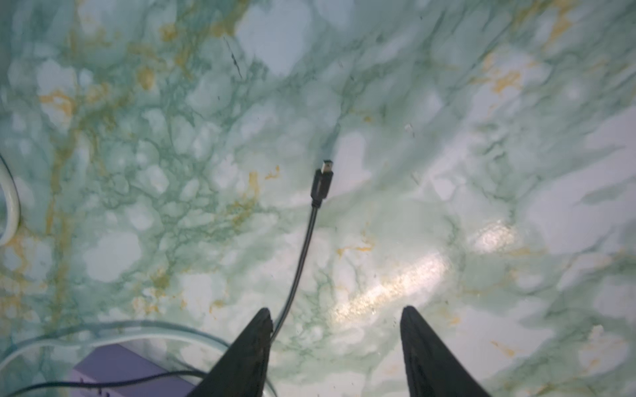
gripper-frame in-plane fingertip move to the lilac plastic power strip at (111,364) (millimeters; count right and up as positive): [-215, -148]
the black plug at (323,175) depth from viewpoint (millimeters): 144
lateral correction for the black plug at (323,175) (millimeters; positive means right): -5
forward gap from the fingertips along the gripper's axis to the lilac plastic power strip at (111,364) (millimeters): 61
